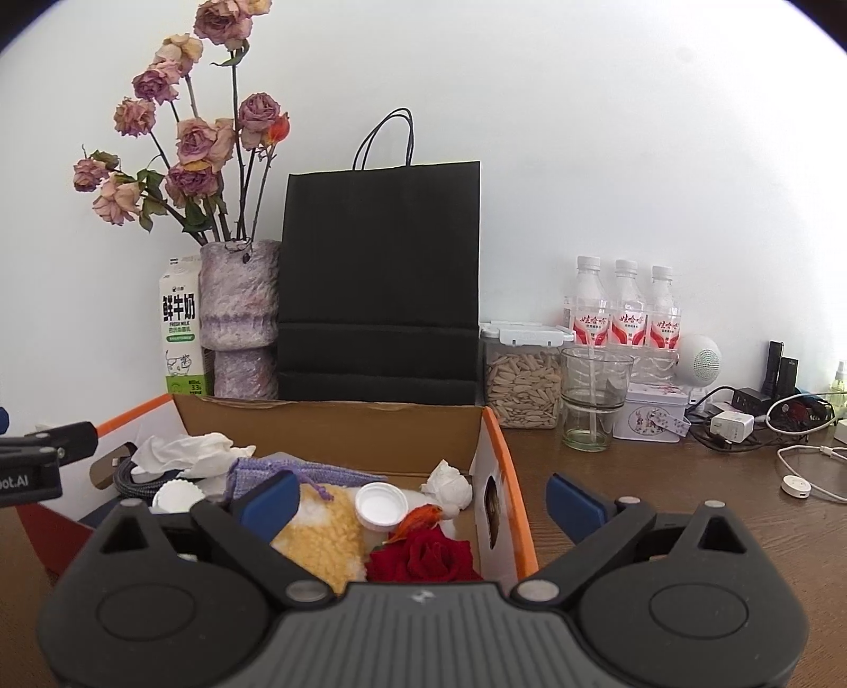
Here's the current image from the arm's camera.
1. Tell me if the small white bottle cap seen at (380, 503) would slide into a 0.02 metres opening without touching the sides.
No.
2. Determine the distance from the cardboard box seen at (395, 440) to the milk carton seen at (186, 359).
Around 0.390 metres.
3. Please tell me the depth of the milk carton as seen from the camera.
Around 0.525 metres.
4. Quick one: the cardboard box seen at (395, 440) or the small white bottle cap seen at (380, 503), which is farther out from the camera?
The cardboard box.
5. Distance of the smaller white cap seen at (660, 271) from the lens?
Around 0.489 metres.
